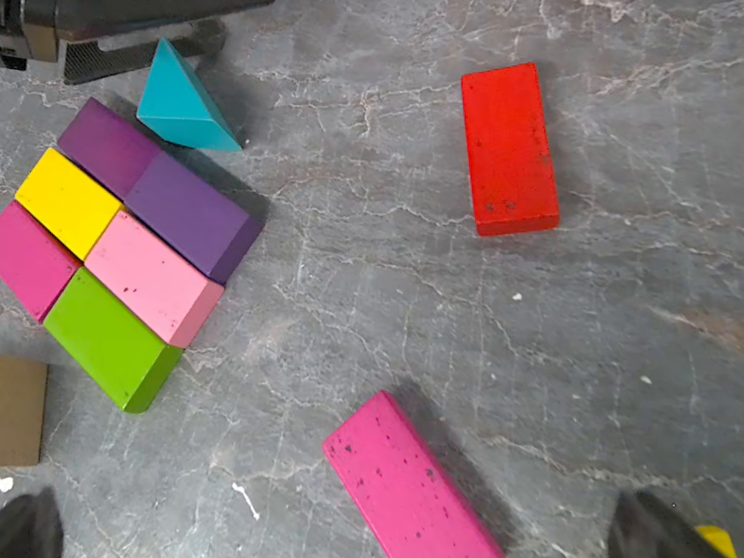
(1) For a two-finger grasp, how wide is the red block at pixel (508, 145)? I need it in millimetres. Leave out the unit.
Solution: 29
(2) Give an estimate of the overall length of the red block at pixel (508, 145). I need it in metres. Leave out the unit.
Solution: 0.062
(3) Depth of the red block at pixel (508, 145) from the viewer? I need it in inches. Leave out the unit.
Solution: 8.5
